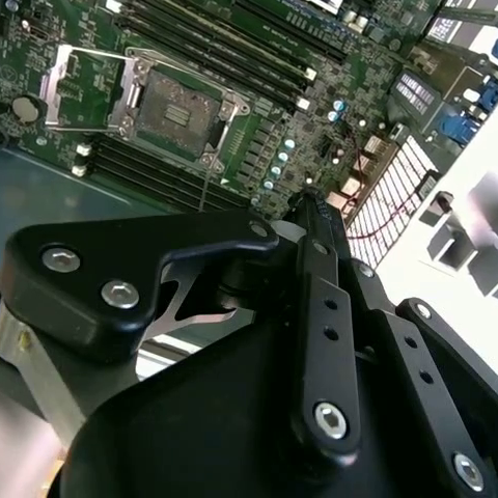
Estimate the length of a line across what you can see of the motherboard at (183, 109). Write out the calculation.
Real size: about 31.6 cm
Edge pixels: (0, 109), (386, 109)
Size in the image = 386 - 0 = 386 px
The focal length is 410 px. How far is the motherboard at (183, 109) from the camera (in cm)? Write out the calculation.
Depth = focal length * real size / size in the image = 410 * 31.6 / 386 = 33.6 cm
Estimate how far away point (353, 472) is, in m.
0.07
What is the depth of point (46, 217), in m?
0.31
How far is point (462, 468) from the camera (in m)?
0.07
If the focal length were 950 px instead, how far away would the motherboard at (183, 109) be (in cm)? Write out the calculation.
Depth = focal length * real size / size in the image = 950 * 31.6 / 386 = 77.8 cm
